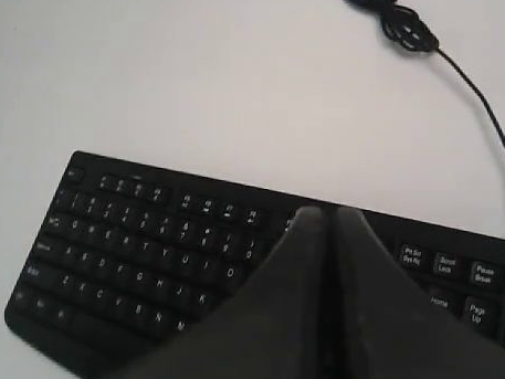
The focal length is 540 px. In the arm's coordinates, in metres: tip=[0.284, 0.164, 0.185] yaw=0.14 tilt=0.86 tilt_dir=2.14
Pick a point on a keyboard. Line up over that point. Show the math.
Keyboard: pixel (141, 248)
Where the gripper would land: (488, 328)
Error right in the image: about -0.225 m
Error up in the image: about 0.055 m
Image right, in the arm's axes = (cos(yaw), sin(yaw)) = (cos(0.14), sin(0.14)) = (0.990, 0.140)
Image up, in the arm's axes = (-sin(yaw), cos(yaw)) = (-0.140, 0.990)
Move = error right * image right + error up * image up = -0.225 * (0.990, 0.140) + 0.055 * (-0.140, 0.990) = (-0.230, 0.023) m
Goal = tip + move = (0.284, 0.164) + (-0.230, 0.023) = (0.054, 0.187) m
Distance to move = sqrt((-0.230)^2 + 0.023^2) = 0.231 m
Lined up already (within 0.02 m)? 0.231 >= 0.02, so no
